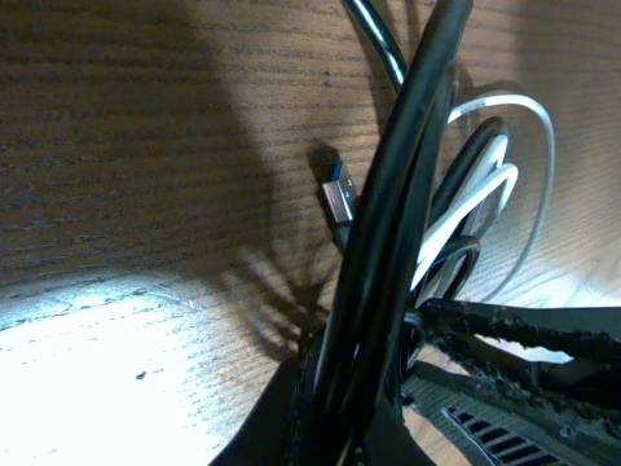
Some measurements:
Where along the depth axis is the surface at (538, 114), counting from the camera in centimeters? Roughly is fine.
Roughly 17 cm.
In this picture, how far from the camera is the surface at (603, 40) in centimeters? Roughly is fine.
Roughly 18 cm.
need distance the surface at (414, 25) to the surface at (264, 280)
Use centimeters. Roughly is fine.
Roughly 8 cm.
